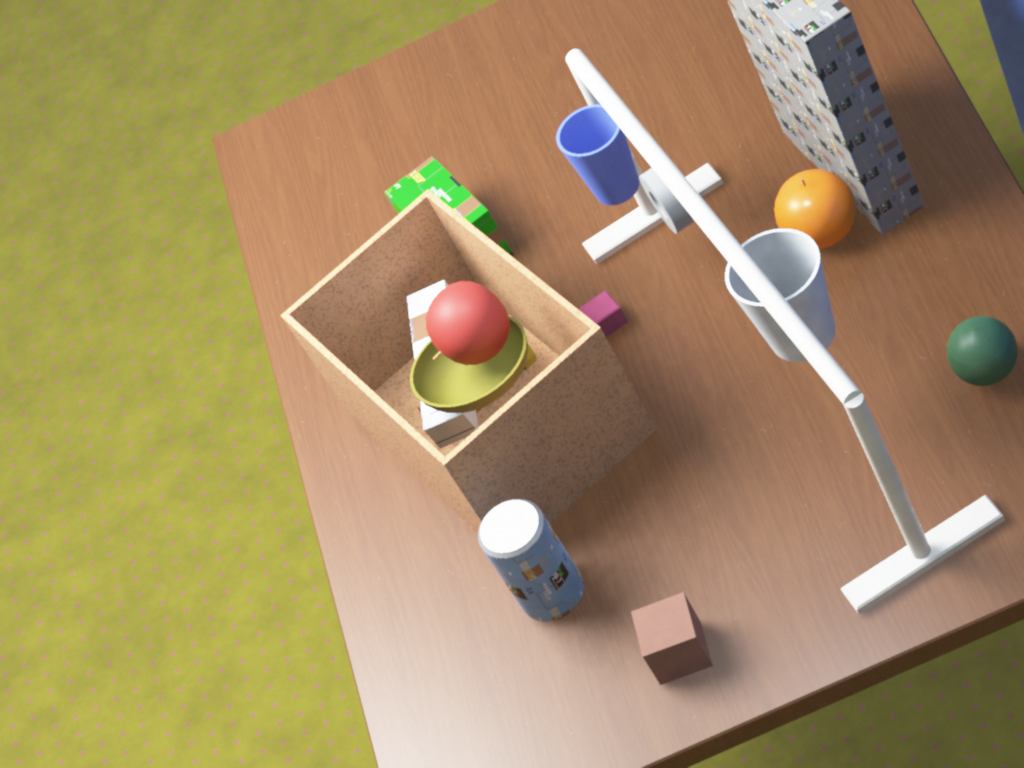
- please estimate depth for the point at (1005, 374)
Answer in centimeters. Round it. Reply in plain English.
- About 250 cm from the camera.
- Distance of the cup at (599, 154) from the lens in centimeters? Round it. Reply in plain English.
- Roughly 262 cm.
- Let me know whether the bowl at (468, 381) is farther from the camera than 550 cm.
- No.
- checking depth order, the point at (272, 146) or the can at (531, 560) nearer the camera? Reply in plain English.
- The closer one is the can at (531, 560).
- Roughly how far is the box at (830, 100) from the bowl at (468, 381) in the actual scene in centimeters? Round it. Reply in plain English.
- The distance is about 45 cm.
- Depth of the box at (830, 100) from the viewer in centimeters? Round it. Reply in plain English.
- Roughly 254 cm from the viewpoint.
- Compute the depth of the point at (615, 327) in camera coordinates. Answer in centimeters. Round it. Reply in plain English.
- Somewhere near 274 cm.
